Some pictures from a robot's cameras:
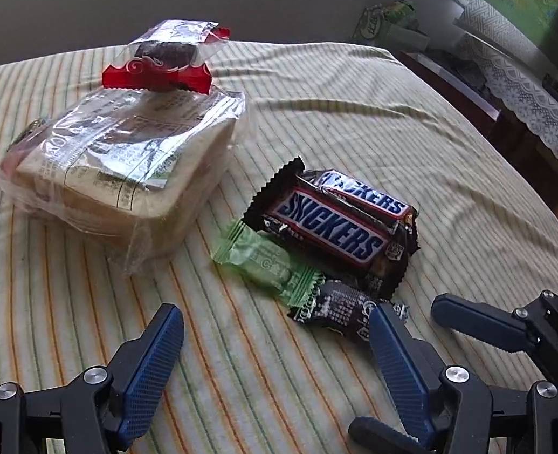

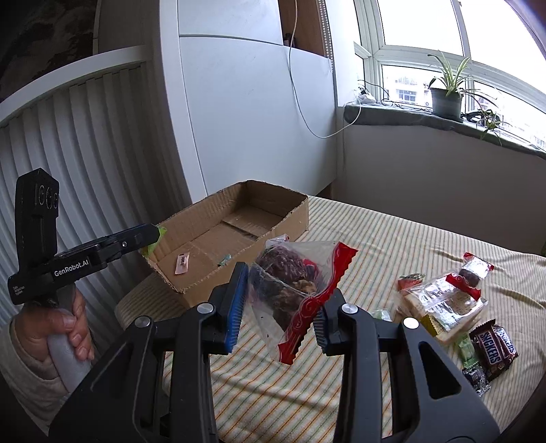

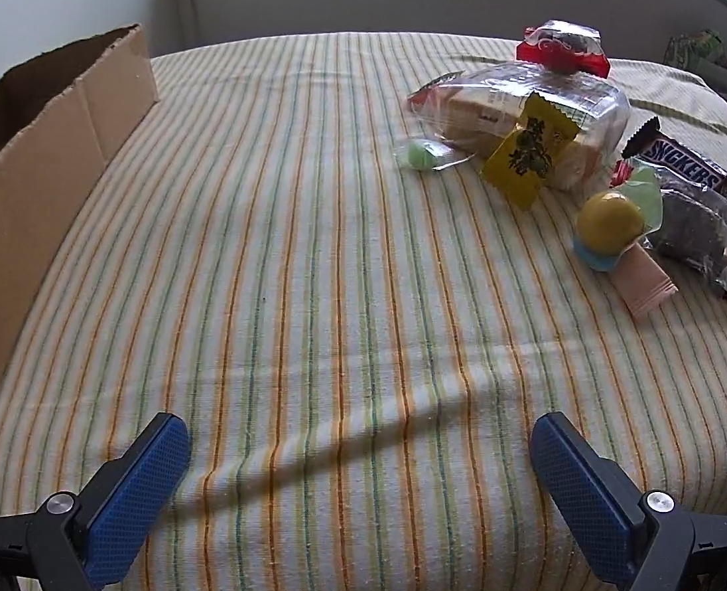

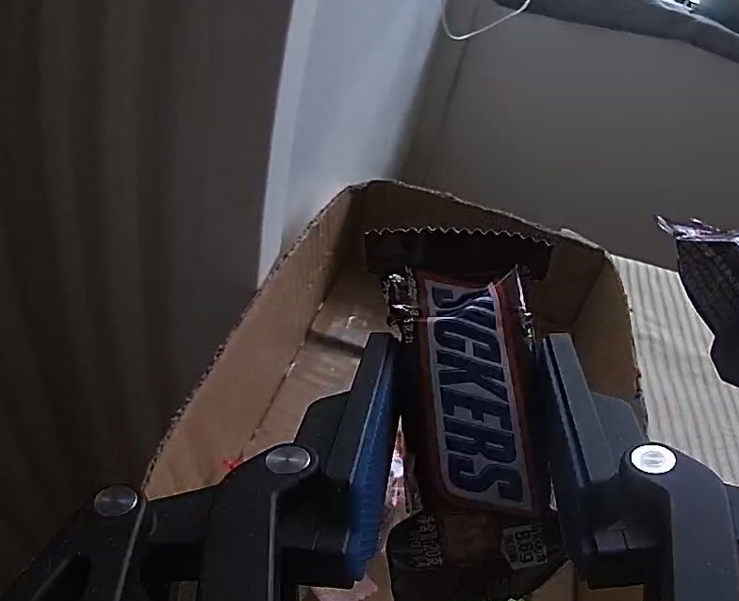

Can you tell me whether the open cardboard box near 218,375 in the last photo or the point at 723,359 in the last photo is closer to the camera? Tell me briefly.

The point at 723,359 in the last photo is closer.

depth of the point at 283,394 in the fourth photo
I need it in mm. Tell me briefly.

Maybe 286 millimeters.

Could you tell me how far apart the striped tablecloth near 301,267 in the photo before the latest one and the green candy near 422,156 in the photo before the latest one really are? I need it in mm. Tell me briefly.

Around 82 millimeters.

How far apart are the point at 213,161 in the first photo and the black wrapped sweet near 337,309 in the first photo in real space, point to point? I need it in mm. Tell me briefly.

Looks like 91 millimeters.

